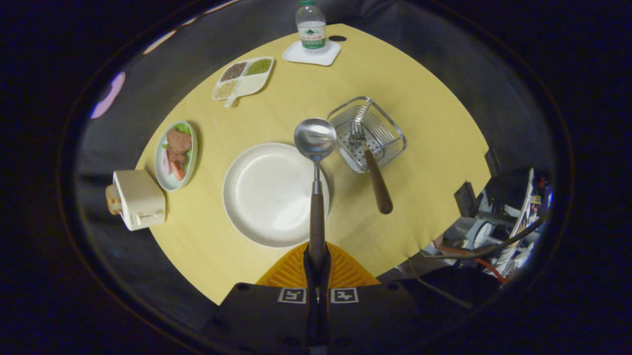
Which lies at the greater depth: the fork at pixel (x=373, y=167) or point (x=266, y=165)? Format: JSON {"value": "point (x=266, y=165)"}
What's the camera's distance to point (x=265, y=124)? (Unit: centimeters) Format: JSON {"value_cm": 30.1}
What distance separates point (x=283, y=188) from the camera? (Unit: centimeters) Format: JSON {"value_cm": 28.8}
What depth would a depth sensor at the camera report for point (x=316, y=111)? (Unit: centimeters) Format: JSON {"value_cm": 29.6}
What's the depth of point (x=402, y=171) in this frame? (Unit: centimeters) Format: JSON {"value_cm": 28.4}
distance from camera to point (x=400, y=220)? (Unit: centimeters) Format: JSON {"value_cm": 28.2}
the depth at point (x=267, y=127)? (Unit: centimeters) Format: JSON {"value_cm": 30.0}
